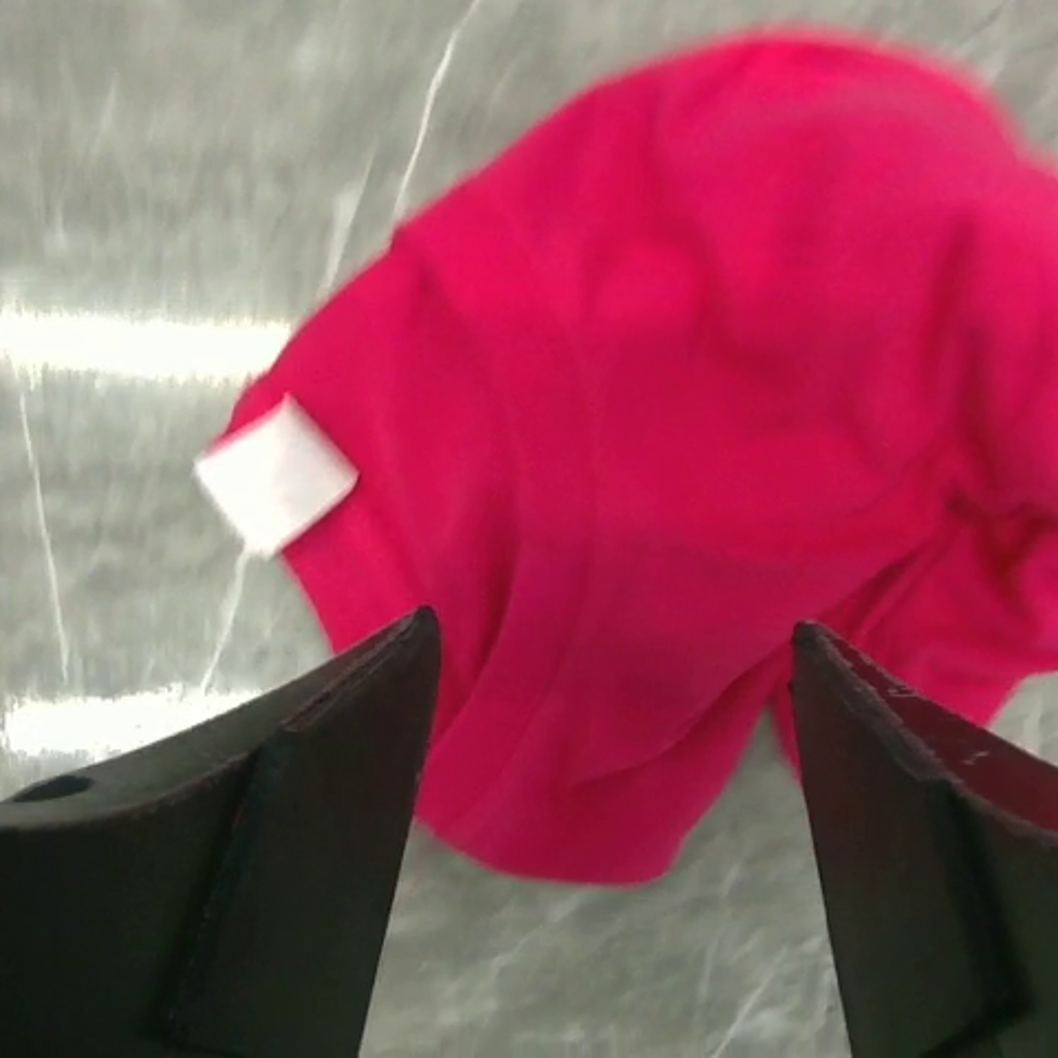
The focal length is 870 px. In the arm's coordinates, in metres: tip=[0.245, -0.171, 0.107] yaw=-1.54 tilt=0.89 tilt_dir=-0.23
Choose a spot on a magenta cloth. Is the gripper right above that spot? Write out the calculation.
Magenta cloth: pixel (754, 353)
Going straight down, the gripper lands at: (540, 595)
Error right in the image ≈ 0.051 m
Error up in the image ≈ 0.061 m
Image right, in the arm's axes = (cos(yaw), sin(yaw)) = (cos(-1.54), sin(-1.54)) = (0.031, -1.000)
Image up, in the arm's axes = (-sin(yaw), cos(yaw)) = (1.000, 0.031)
Move = error right · image right + error up · image up = 0.051 · (0.031, -1.000) + 0.061 · (1.000, 0.031) = (0.063, -0.049) m
Goal = tip + move = (0.245, -0.171) + (0.063, -0.049) = (0.308, -0.220) m
Distance to move = √(0.063² + (-0.049)²) = 0.080 m
Lined up (within 0.02 m)? 0.080 ≥ 0.02, so no
